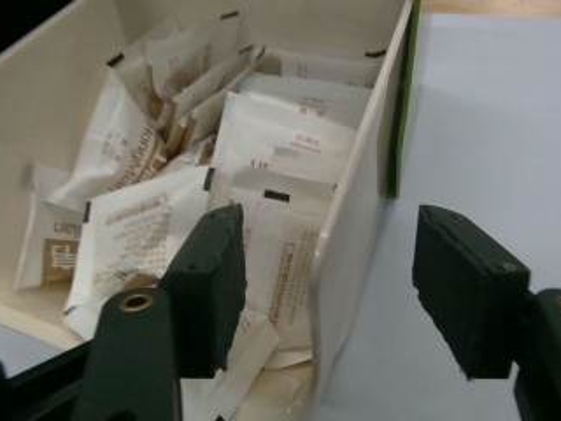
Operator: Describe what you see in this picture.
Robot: Two black gripper fingers are positioned on either side of the wall of an off-white box filled with white paper packets with brown printing, next to a pale grey surface.
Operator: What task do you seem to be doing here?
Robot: Grasping the side of a container
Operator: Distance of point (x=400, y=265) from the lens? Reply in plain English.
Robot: From the lens, point (x=400, y=265) is about 188 mm away.
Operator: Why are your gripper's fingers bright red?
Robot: The gripper's fingers aren't red; they are black.
